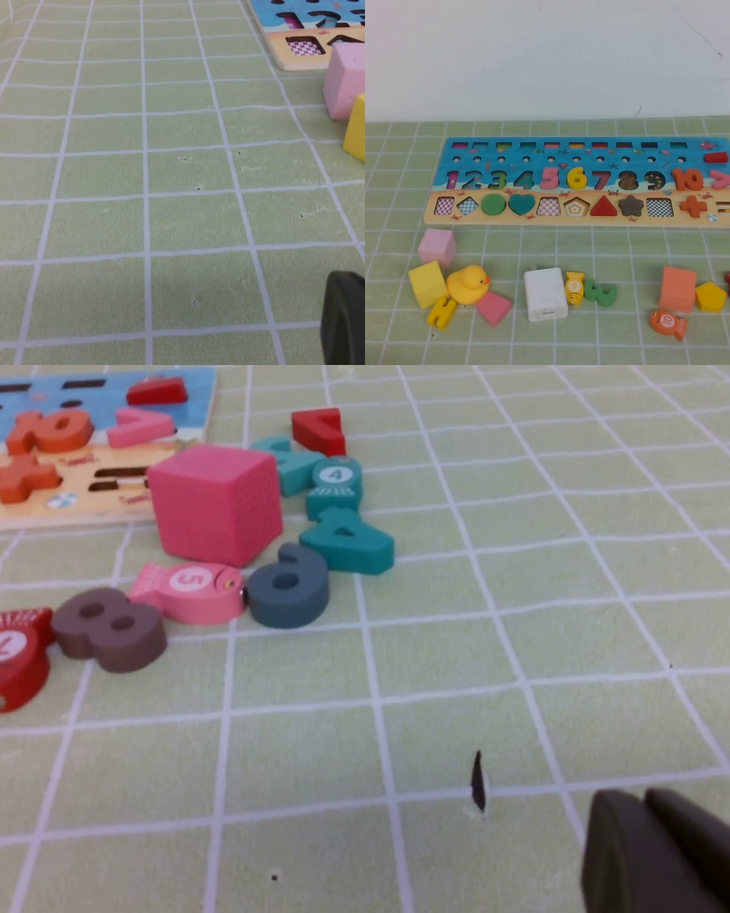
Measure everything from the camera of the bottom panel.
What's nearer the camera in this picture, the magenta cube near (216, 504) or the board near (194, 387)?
magenta cube
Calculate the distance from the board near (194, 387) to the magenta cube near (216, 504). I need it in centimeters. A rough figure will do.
20
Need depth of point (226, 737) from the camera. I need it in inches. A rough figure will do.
9
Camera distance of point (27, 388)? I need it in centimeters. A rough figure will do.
44
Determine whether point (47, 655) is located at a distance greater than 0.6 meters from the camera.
No.
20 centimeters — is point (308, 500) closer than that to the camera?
No.
